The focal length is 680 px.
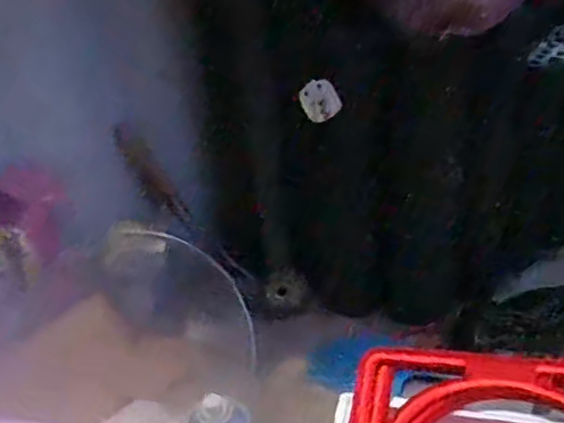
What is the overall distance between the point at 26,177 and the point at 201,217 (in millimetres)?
270

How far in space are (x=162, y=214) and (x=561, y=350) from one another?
26.51 inches

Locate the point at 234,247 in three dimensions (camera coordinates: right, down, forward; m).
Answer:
(-0.078, 0.059, 1.103)

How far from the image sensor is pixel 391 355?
33.57 inches

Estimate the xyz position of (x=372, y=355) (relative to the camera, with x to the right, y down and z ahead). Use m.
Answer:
(0.113, 0.180, 0.853)

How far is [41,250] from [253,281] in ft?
1.108

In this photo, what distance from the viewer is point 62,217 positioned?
3.476 feet

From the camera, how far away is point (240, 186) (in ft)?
3.449

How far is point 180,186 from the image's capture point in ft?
3.466

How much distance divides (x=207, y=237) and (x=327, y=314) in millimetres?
232

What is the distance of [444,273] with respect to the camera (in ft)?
3.616

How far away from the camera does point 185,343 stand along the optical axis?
111.1 centimetres

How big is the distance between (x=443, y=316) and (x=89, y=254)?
1.893ft

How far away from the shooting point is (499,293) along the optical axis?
3.549 feet

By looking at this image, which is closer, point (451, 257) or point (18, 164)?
point (18, 164)

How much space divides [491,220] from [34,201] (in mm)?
723

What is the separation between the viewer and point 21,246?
1039mm

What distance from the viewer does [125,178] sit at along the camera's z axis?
3.448ft

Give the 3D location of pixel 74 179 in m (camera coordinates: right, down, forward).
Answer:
(-0.319, -0.049, 1.037)
